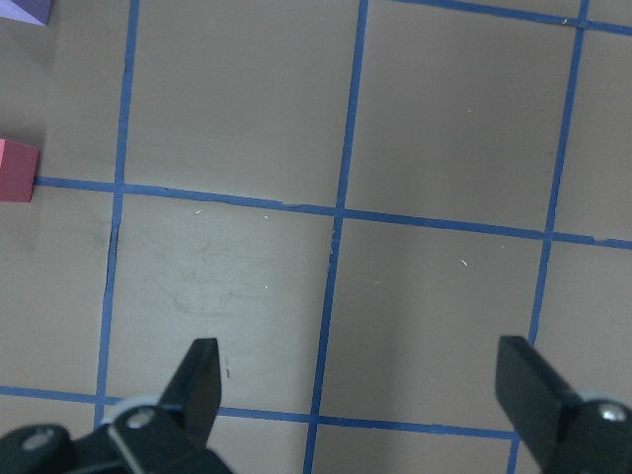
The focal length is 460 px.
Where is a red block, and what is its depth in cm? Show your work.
Position in the image: (17, 171)
Endpoints: (19, 143), (19, 201)
Size in pixels = 201 - 143 = 58 px
True size ~ 6.0 cm
Distance = focal length * true size / size in pixels = 460 * 6.0 / 58 = 47.6 cm
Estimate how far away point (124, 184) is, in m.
0.498
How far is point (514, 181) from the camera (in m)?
0.517
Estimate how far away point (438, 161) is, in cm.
51.1
